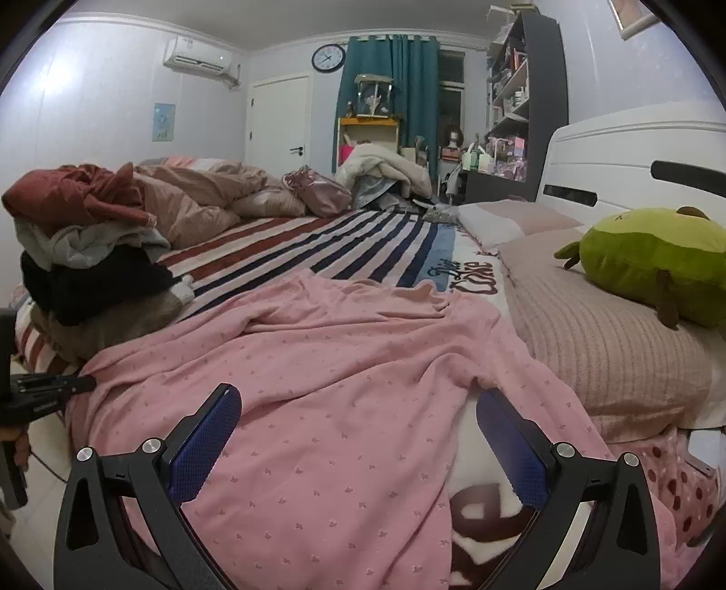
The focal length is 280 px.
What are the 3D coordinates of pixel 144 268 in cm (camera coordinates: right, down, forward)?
(-33.4, -6.2, 34.2)

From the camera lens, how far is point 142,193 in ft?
1.79

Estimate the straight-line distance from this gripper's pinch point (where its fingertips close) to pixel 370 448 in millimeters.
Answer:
105

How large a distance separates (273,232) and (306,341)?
67.3cm

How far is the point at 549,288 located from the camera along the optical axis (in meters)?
0.37

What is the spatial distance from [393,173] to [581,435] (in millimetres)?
1889

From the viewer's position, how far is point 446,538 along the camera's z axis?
131 mm

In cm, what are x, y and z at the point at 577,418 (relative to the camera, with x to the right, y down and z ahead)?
(19.2, 9.6, 17.3)

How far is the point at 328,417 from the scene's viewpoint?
232 mm

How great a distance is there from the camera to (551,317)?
11.74 inches

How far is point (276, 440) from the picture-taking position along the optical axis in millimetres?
206

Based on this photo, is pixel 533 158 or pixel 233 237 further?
pixel 533 158

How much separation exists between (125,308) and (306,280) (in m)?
0.30

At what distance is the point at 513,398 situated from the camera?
23.0cm

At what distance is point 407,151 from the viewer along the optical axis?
98.70 inches

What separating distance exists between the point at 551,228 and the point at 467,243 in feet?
0.99

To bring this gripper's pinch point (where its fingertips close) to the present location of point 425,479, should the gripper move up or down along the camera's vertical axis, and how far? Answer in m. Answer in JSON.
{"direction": "down", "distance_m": 0.086}

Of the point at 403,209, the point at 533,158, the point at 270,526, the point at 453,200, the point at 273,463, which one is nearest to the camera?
the point at 270,526

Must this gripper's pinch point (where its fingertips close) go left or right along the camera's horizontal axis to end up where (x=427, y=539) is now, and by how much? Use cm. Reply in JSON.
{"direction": "right", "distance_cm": 4.4}

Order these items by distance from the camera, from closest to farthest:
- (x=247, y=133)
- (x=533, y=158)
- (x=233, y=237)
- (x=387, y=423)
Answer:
(x=387, y=423), (x=233, y=237), (x=533, y=158), (x=247, y=133)

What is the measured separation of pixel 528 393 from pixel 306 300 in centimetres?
32.2

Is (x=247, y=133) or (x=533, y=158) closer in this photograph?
(x=533, y=158)

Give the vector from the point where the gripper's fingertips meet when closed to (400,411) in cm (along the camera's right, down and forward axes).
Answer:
(3.8, 5.5, 10.5)

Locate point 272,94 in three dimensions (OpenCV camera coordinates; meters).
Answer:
(-1.069, -2.711, 2.664)

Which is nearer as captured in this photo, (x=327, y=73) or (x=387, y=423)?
(x=387, y=423)

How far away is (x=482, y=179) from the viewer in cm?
128.6

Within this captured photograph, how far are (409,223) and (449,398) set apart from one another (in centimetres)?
100.5
